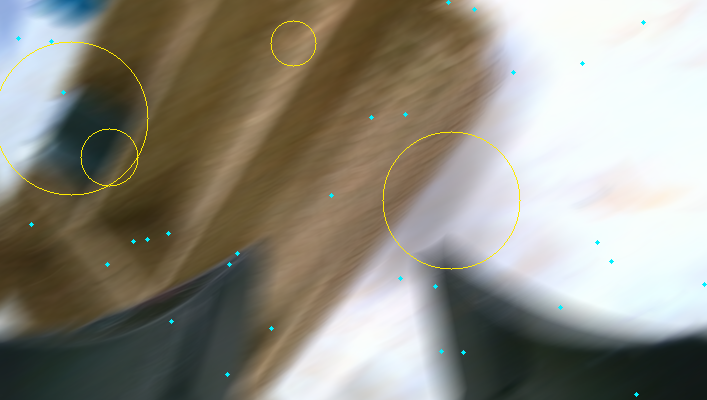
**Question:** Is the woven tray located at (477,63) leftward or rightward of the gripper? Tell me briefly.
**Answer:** From what I can see, right.

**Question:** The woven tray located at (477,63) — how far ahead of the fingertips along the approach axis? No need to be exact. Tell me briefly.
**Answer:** The woven tray located at (477,63) is 9 cm ahead.

